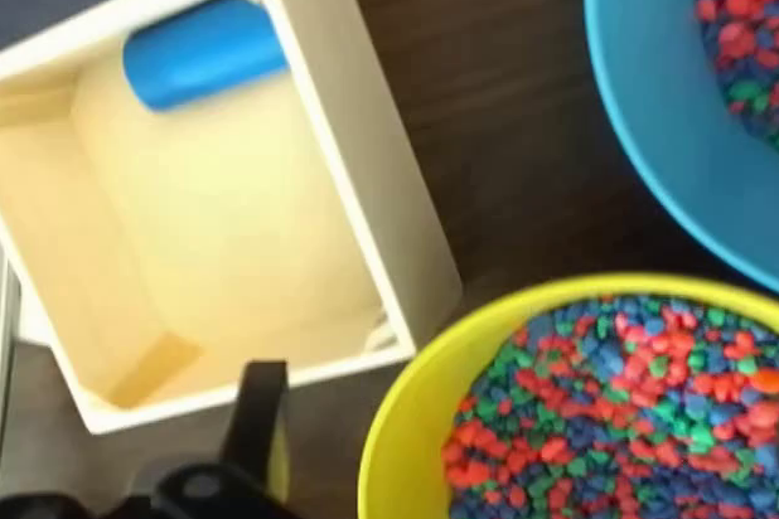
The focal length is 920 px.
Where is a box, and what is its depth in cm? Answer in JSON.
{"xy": [217, 226], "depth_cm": 35.8}
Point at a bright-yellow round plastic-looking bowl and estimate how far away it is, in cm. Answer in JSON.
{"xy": [402, 496], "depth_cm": 31.5}
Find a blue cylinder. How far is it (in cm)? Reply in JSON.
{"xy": [206, 49], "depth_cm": 30.8}
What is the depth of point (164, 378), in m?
0.35
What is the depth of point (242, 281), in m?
0.36
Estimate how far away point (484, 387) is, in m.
0.32
